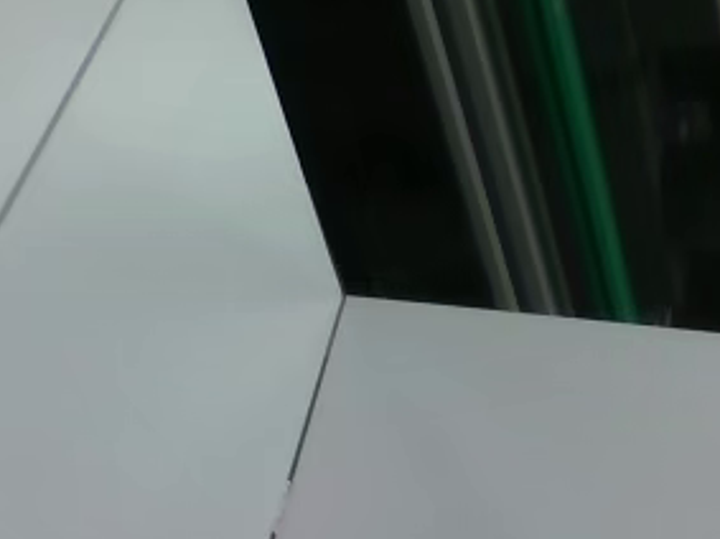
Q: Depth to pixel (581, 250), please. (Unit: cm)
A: 251.8cm
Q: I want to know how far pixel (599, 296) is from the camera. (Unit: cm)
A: 260.3cm
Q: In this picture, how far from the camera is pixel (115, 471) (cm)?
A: 72.3cm
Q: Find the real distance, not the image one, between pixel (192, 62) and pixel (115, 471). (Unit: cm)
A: 21.9cm
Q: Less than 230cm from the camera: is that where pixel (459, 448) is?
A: Yes
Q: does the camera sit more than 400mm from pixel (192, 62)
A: Yes
